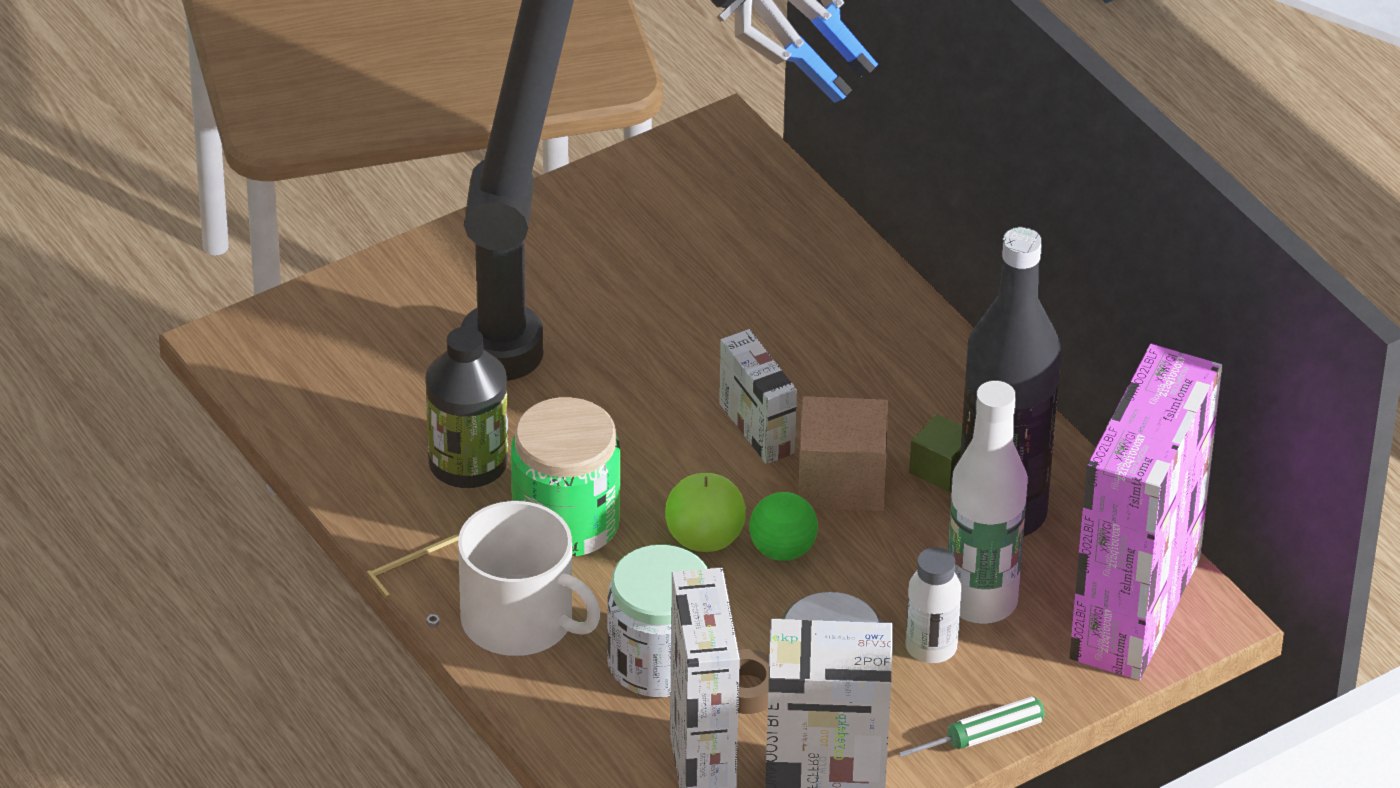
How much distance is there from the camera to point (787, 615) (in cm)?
412.5

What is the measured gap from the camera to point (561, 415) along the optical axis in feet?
13.729

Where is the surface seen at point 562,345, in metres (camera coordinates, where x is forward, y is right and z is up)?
(4.403, -0.119, 0.042)

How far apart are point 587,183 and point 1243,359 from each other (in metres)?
0.683

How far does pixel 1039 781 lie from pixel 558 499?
81.9 cm

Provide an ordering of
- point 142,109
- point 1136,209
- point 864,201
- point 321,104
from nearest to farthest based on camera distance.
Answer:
point 1136,209
point 864,201
point 321,104
point 142,109

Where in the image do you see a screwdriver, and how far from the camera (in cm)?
[989,725], 406.0 cm

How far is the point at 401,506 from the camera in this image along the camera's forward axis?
167.67 inches

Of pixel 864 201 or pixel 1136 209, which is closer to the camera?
pixel 1136 209

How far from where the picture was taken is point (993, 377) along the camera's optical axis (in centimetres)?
411.7

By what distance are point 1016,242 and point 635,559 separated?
1.298ft

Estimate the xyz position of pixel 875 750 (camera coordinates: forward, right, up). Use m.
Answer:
(3.949, 0.136, -0.276)

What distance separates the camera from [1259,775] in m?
3.521

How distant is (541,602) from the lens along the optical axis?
4.102 metres

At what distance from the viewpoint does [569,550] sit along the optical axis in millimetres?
4103

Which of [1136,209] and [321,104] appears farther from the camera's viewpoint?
[321,104]

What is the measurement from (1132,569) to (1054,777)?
0.759m

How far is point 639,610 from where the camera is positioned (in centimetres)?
404.0

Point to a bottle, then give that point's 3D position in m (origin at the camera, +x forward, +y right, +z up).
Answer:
(466, 412), at (4.214, -0.193, -0.015)
